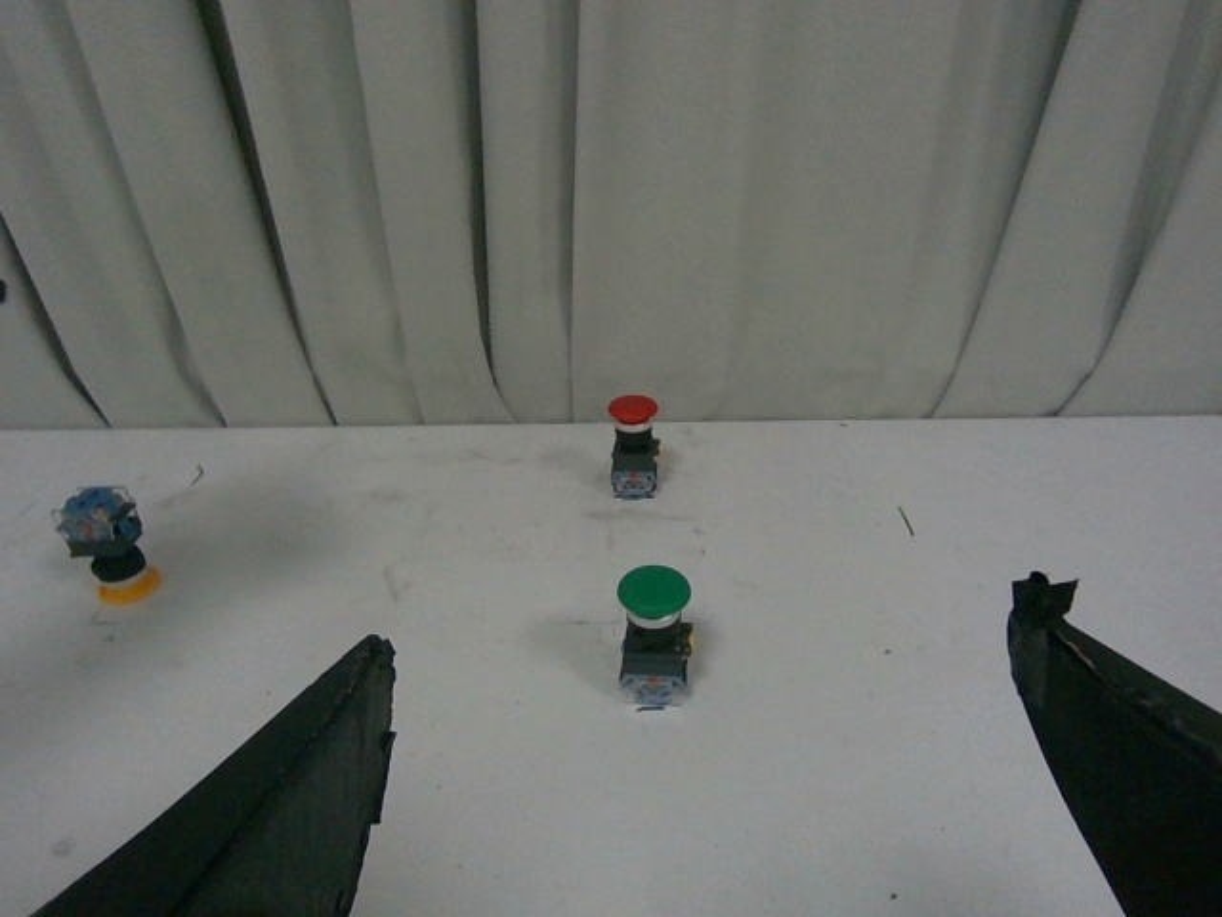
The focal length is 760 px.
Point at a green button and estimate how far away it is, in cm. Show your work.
Pixel: (652, 593)
Edges: (617, 593), (690, 593)
Apparent size = 690 - 617 = 73 px
Physical size ≈ 3.7 cm
Depth = focal length × physical size / apparent size = 760 × 3.7 / 73 = 38.5 cm
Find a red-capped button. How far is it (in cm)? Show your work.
Pixel: (631, 409)
Edges: (610, 409), (657, 409)
Apparent size = 657 - 610 = 47 px
Physical size ≈ 3.6 cm
Depth = focal length × physical size / apparent size = 760 × 3.6 / 47 = 58.2 cm
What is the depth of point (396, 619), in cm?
49.4
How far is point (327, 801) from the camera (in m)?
0.08
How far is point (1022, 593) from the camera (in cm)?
10.3
